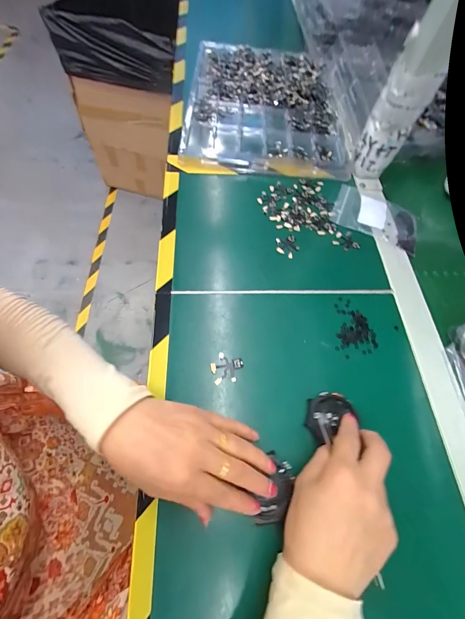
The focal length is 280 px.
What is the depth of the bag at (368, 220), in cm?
41.5
